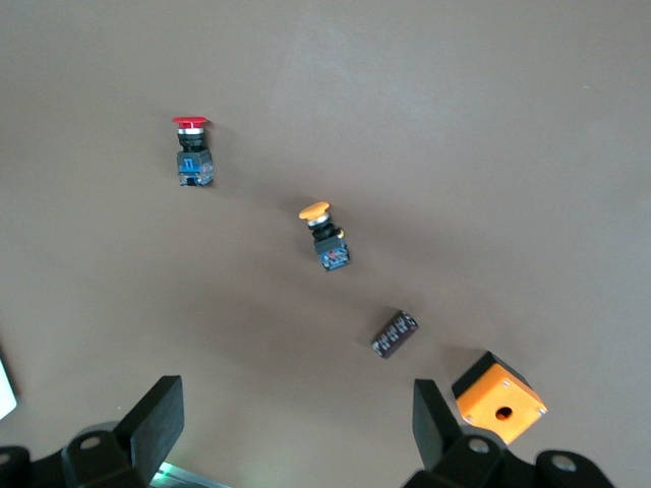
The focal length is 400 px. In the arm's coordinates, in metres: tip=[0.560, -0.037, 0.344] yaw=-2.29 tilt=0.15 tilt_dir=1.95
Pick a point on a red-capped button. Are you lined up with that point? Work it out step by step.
Red-capped button: pixel (191, 153)
Spot straight below the gripper: (334, 228)
Error right in the image: about -0.163 m
Error up in the image: about 0.091 m
Image right, in the arm's axes = (cos(yaw), sin(yaw)) = (cos(-2.29), sin(-2.29)) = (-0.659, -0.752)
Image up, in the arm's axes = (-sin(yaw), cos(yaw)) = (0.752, -0.659)
Move = error right * image right + error up * image up = -0.163 * (-0.659, -0.752) + 0.091 * (0.752, -0.659) = (0.176, 0.063) m
Target = tip + move = (0.560, -0.037) + (0.176, 0.063) = (0.736, 0.026) m
Distance to move = sqrt(0.176^2 + 0.063^2) = 0.187 m
Lined up (within 0.02 m)? 0.187 >= 0.02, so no
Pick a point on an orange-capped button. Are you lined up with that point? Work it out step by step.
Orange-capped button: pixel (326, 237)
Spot straight below the gripper: (334, 228)
Error right in the image: about -0.011 m
Error up in the image: about -0.011 m
Image right, in the arm's axes = (cos(yaw), sin(yaw)) = (cos(-2.29), sin(-2.29)) = (-0.659, -0.752)
Image up, in the arm's axes = (-sin(yaw), cos(yaw)) = (0.752, -0.659)
Move = error right * image right + error up * image up = -0.011 * (-0.659, -0.752) + (-0.011) * (0.752, -0.659) = (-0.001, 0.016) m
Target = tip + move = (0.560, -0.037) + (-0.001, 0.016) = (0.559, -0.021) m
Distance to move = sqrt((-0.001)^2 + 0.016^2) = 0.016 m
Lined up (within 0.02 m)? 0.016 < 0.02, so yes
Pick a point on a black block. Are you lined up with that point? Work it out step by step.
Black block: pixel (394, 334)
Spot straight below the gripper: (334, 228)
Error right in the image: about 0.076 m
Error up in the image: about -0.140 m
Image right, in the arm's axes = (cos(yaw), sin(yaw)) = (cos(-2.29), sin(-2.29)) = (-0.659, -0.752)
Image up, in the arm's axes = (-sin(yaw), cos(yaw)) = (0.752, -0.659)
Move = error right * image right + error up * image up = 0.076 * (-0.659, -0.752) + (-0.140) * (0.752, -0.659) = (-0.155, 0.035) m
Target = tip + move = (0.560, -0.037) + (-0.155, 0.035) = (0.405, -0.002) m
Distance to move = sqrt((-0.155)^2 + 0.035^2) = 0.159 m
Lined up (within 0.02 m)? 0.159 >= 0.02, so no
